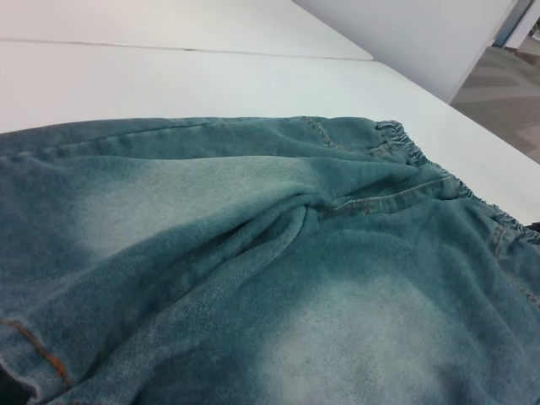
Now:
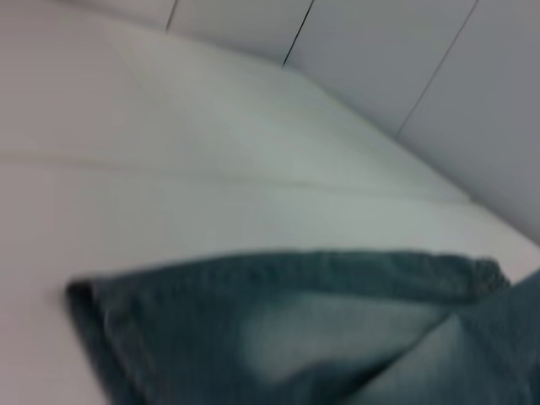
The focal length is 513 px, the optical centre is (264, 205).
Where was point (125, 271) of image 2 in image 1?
out of view
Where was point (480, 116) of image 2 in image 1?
out of view
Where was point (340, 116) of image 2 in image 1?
out of view
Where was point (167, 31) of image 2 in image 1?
out of view
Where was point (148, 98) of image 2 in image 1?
out of view
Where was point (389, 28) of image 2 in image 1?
out of view
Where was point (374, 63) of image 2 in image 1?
out of view
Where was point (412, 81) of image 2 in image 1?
out of view
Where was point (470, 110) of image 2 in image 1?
out of view
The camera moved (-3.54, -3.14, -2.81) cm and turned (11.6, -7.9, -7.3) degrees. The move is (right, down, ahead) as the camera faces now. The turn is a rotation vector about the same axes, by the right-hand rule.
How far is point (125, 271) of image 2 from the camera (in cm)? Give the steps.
In image 1: out of view, so can't triangulate
Depth by eye: about 35.2 cm
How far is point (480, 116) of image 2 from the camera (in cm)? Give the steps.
In image 1: out of view, so can't triangulate
Depth by eye: about 103.0 cm
